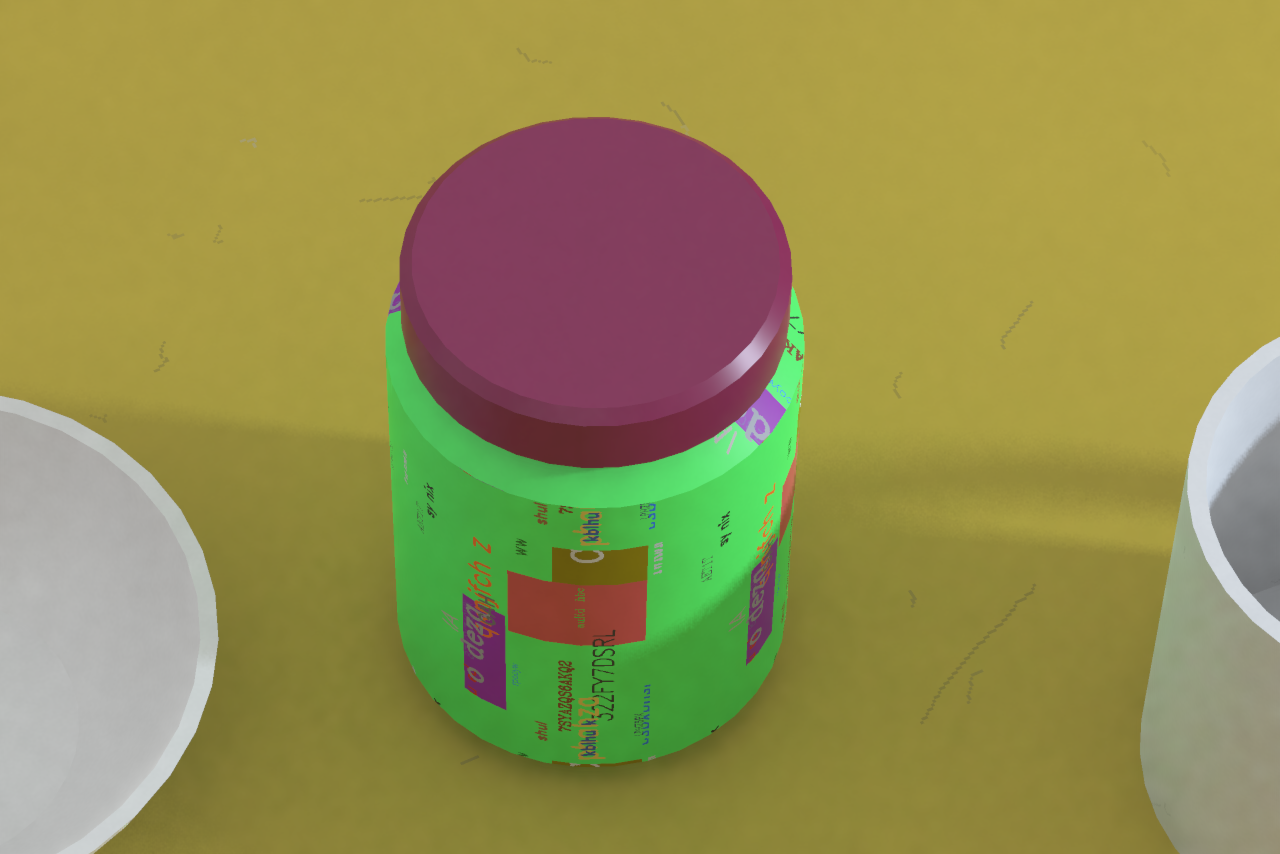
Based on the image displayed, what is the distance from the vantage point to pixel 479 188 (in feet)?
2.54

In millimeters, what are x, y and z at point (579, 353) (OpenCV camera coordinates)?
(-9, -11, 754)

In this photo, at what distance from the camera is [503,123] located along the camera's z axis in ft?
3.00

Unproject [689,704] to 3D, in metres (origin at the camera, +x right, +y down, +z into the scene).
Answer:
(0.008, 0.046, 0.815)

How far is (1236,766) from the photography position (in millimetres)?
787

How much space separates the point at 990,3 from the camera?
0.93 metres

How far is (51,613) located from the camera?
839 millimetres

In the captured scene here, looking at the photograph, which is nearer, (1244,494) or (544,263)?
(544,263)

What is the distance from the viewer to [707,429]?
2.489ft

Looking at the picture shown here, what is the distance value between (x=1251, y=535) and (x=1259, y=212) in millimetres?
94

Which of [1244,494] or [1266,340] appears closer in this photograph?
[1244,494]

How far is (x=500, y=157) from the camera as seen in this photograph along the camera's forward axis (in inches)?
30.61

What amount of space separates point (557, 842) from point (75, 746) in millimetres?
84

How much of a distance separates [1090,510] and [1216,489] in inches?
2.46

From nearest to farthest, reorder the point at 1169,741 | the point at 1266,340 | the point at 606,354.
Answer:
the point at 606,354
the point at 1169,741
the point at 1266,340

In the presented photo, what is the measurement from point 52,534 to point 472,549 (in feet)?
0.31

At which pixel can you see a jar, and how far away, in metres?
(593, 440), 0.752 metres

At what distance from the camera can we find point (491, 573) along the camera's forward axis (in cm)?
78.4
